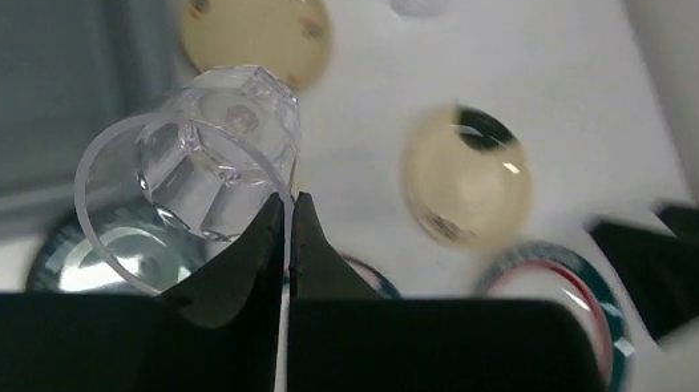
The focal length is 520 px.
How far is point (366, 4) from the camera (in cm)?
56.5
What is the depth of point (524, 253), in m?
0.544
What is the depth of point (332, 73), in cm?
53.5
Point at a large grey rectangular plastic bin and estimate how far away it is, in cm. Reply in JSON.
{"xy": [28, 32], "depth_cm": 45.2}
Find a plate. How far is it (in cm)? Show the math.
Pixel: (250, 12)
Edges: (183, 3), (330, 34)
Span in the image = √((330 - 183)² + (34 - 3)²) = 150 px
Physical span ≈ 14.7 cm
Depth = focal length × physical span / span in the image = 520 × 14.7 / 150 = 51.0 cm
